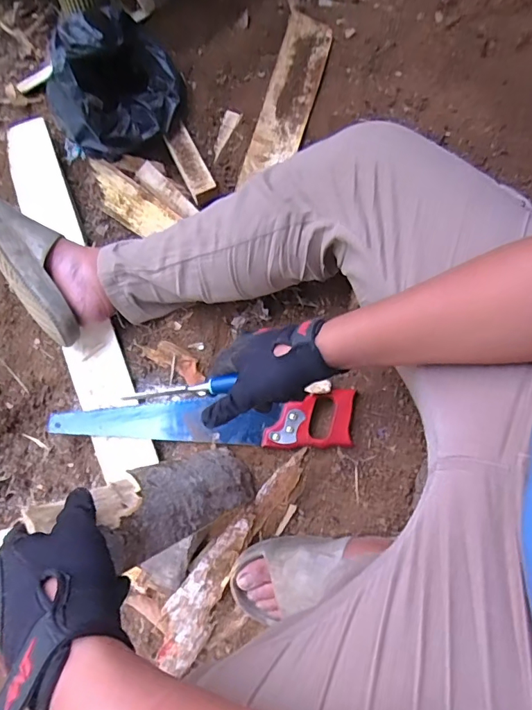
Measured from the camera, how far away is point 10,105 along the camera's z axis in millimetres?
954

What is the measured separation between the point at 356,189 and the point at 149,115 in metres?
0.469

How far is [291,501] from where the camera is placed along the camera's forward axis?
66.9 centimetres

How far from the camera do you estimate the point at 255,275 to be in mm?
652

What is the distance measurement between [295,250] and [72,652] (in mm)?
495

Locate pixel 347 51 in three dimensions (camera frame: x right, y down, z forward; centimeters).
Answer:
(14.9, -55.7, 86.1)

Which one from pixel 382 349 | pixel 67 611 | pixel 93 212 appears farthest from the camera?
pixel 93 212

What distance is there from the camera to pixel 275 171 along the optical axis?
24.31 inches

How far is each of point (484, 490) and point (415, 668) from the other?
0.474ft

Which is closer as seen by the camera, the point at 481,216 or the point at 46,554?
the point at 46,554

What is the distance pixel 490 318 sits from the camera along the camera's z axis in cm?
39.2

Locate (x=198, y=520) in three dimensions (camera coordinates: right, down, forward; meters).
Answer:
(-0.074, 0.179, 0.508)

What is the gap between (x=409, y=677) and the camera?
28.7 centimetres

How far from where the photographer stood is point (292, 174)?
0.604 metres

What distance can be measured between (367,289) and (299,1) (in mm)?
713

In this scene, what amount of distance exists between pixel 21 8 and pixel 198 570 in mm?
1228

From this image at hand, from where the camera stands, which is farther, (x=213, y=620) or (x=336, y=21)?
(x=336, y=21)

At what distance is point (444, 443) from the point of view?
0.420 metres

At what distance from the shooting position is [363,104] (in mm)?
824

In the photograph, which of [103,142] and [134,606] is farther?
[103,142]

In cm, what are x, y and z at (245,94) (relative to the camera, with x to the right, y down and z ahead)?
(-3.9, -48.2, 86.4)

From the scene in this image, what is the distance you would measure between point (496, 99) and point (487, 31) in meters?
0.117

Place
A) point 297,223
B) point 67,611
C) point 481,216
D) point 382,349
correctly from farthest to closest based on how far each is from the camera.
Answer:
1. point 297,223
2. point 481,216
3. point 382,349
4. point 67,611
